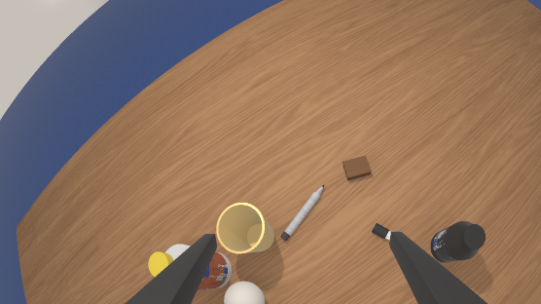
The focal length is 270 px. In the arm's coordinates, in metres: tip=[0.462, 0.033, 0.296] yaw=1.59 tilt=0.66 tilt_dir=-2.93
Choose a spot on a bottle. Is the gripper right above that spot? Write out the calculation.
Bottle: at (458, 242)
Spot straight below the gripper: (334, 264)
Gap right in the picture: about 0.153 m
Gap up in the picture: about 0.011 m
Picture right, in the arm's axes = (cos(yaw), sin(yaw)) = (cos(1.59), sin(1.59)) = (-0.019, 1.000)
Picture up, in the arm's axes = (-sin(yaw), cos(yaw)) = (-1.000, -0.019)
Move = gap right * picture right + gap up * picture up = 0.153 * (-0.019, 1.000) + 0.011 * (-1.000, -0.019) = (-0.014, 0.153) m
Goal = tip + move = (0.462, 0.033) + (-0.014, 0.153) = (0.448, 0.186) m
Length of the move = sqrt((-0.014)^2 + 0.153^2) = 0.154 m
Lined up (within 0.02 m)? 0.154 >= 0.02, so no
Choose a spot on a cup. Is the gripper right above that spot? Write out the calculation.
Cup: at (244, 229)
Spot straight below the gripper: (334, 264)
Gap right in the picture: about -0.133 m
Gap up in the picture: about 0.053 m
Picture right, in the arm's axes = (cos(yaw), sin(yaw)) = (cos(1.59), sin(1.59)) = (-0.019, 1.000)
Picture up, in the arm's axes = (-sin(yaw), cos(yaw)) = (-1.000, -0.019)
Move = gap right * picture right + gap up * picture up = -0.133 * (-0.019, 1.000) + 0.053 * (-1.000, -0.019) = (-0.050, -0.134) m
Goal = tip + move = (0.462, 0.033) + (-0.050, -0.134) = (0.412, -0.101) m
Length of the move = sqrt((-0.050)^2 + (-0.134)^2) = 0.143 m
Lined up (within 0.02 m)? 0.143 >= 0.02, so no
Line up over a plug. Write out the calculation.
Plug: at (382, 231)
Spot straight below the gripper: (334, 264)
Gap right in the picture: about 0.070 m
Gap up in the picture: about 0.043 m
Picture right, in the arm's axes = (cos(yaw), sin(yaw)) = (cos(1.59), sin(1.59)) = (-0.019, 1.000)
Picture up, in the arm's axes = (-sin(yaw), cos(yaw)) = (-1.000, -0.019)
Move = gap right * picture right + gap up * picture up = 0.070 * (-0.019, 1.000) + 0.043 * (-1.000, -0.019) = (-0.044, 0.069) m
Goal = tip + move = (0.462, 0.033) + (-0.044, 0.069) = (0.418, 0.102) m
Length of the move = sqrt((-0.044)^2 + 0.069^2) = 0.082 m
Lined up already (within 0.02 m)? 0.082 >= 0.02, so no
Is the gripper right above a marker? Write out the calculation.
Marker: at (302, 213)
Spot straight below the gripper: (334, 264)
Gap right in the picture: about -0.045 m
Gap up in the picture: about 0.075 m
Picture right, in the arm's axes = (cos(yaw), sin(yaw)) = (cos(1.59), sin(1.59)) = (-0.019, 1.000)
Picture up, in the arm's axes = (-sin(yaw), cos(yaw)) = (-1.000, -0.019)
Move = gap right * picture right + gap up * picture up = -0.045 * (-0.019, 1.000) + 0.075 * (-1.000, -0.019) = (-0.074, -0.046) m
Goal = tip + move = (0.462, 0.033) + (-0.074, -0.046) = (0.388, -0.013) m
Length of the move = sqrt((-0.074)^2 + (-0.046)^2) = 0.087 m
Lined up (within 0.02 m)? 0.087 >= 0.02, so no
